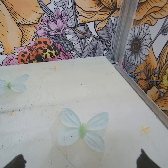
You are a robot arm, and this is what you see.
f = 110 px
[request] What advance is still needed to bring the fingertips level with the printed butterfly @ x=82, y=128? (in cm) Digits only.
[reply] 10.9
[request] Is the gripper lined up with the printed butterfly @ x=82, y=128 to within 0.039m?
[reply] No
